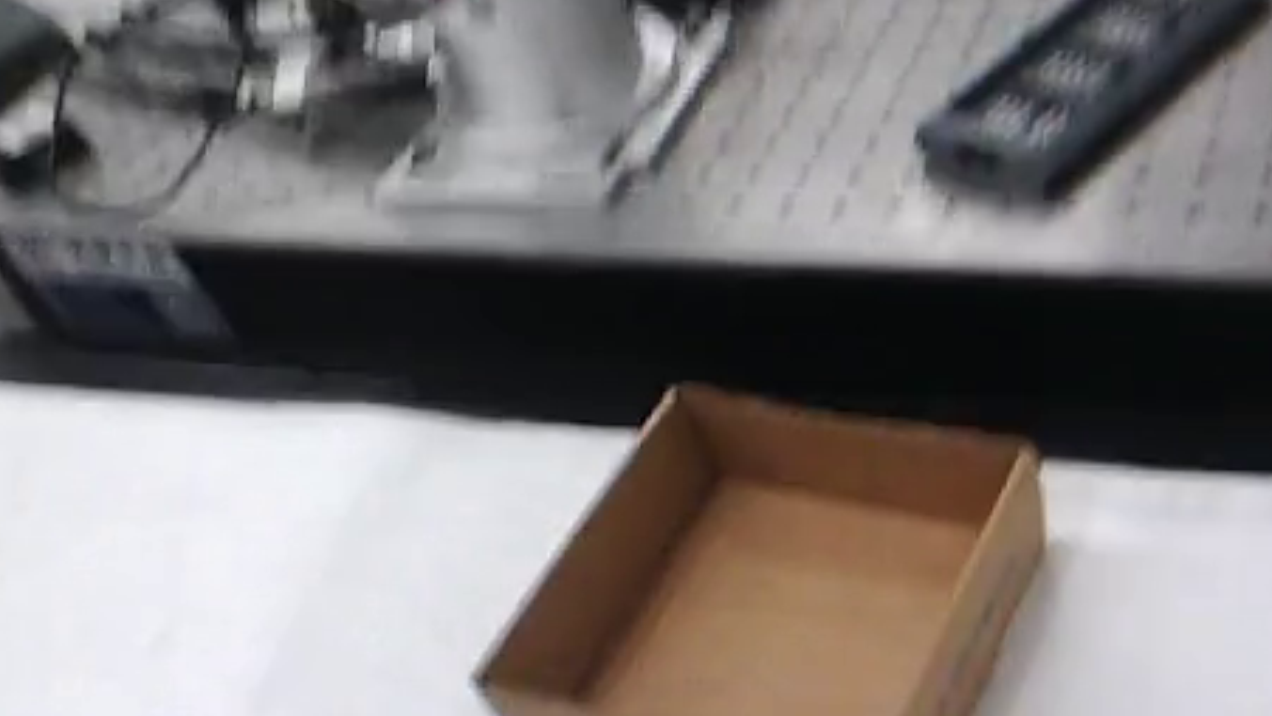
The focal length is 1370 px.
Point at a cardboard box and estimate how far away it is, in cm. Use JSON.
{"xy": [974, 610], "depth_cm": 45.4}
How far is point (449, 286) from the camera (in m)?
0.64
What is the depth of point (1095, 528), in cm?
51.3
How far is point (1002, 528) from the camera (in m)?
0.47
